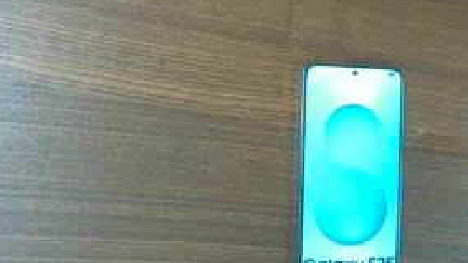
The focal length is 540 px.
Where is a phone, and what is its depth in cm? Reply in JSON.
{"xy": [353, 95], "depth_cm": 35.7}
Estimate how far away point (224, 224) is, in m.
0.347
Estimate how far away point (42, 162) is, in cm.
32.0
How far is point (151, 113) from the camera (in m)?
0.334
